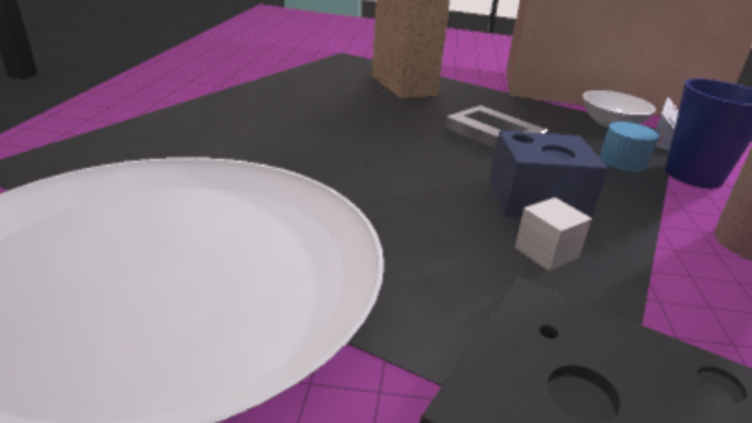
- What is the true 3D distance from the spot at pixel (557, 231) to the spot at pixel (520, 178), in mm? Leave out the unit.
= 65
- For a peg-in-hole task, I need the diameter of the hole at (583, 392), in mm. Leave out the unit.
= 33
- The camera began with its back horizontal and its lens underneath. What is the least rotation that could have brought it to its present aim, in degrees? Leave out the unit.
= 60
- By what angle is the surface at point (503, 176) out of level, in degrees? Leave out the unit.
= 90
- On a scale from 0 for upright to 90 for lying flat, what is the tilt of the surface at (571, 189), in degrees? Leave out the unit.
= 0
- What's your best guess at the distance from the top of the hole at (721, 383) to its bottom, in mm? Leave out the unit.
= 4
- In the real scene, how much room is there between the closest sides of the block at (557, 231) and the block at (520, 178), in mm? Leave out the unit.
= 24
